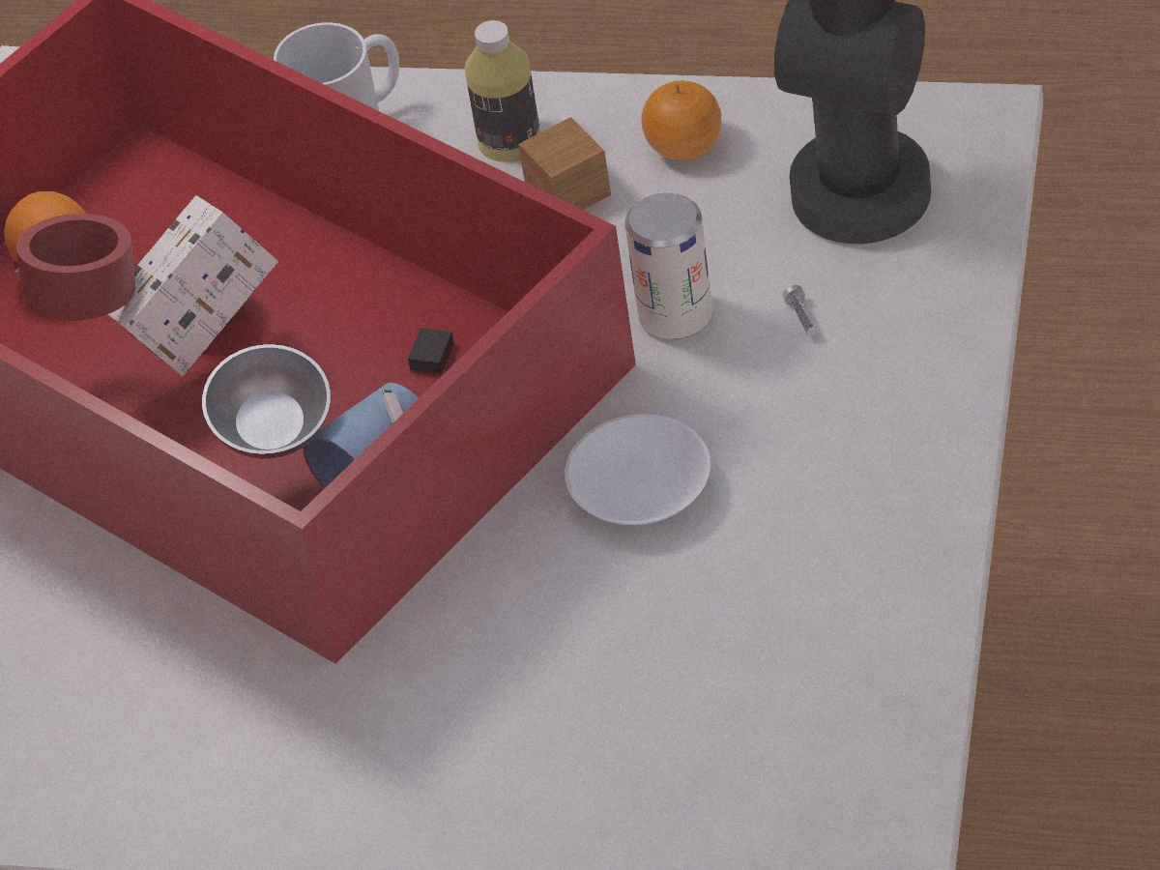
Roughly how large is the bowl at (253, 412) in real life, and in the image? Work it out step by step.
Physical size ≈ 10.3 cm
Opposite edges: (223, 443), (309, 357)
Size in the image = √((309 - 223)² + (443 - 357)²) = 122 px
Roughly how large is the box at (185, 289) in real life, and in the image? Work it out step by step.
Physical size ≈ 13.0 cm
Opposite edges: (141, 343), (238, 226)
Size in the image = √((238 - 141)² + (343 - 226)²) = 152 px
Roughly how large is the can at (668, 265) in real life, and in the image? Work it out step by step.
Physical size ≈ 13.3 cm
Opposite edges: (660, 193), (677, 339)
Size in the image = √((677 - 660)² + (339 - 193)²) = 147 px
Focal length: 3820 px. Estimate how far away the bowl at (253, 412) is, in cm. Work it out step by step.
Distance from the camera = focal length × physical size / size in the image = 3820 × 10.3 / 122 = 322.5 cm
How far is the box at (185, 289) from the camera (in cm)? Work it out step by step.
Distance from the camera = focal length × physical size / size in the image = 3820 × 13.0 / 152 = 326.7 cm
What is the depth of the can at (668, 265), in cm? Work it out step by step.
Distance from the camera = focal length × physical size / size in the image = 3820 × 13.3 / 147 = 345.6 cm
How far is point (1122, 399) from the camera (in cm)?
421.6
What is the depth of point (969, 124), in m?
3.476
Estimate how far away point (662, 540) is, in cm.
318.0
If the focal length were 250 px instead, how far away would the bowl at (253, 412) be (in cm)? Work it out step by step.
Distance from the camera = focal length × physical size / size in the image = 250 × 10.3 / 122 = 21.1 cm
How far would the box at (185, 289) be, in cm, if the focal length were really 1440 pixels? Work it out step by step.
Distance from the camera = focal length × physical size / size in the image = 1440 × 13.0 / 152 = 123.2 cm
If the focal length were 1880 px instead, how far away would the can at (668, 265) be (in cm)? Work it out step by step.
Distance from the camera = focal length × physical size / size in the image = 1880 × 13.3 / 147 = 170.1 cm
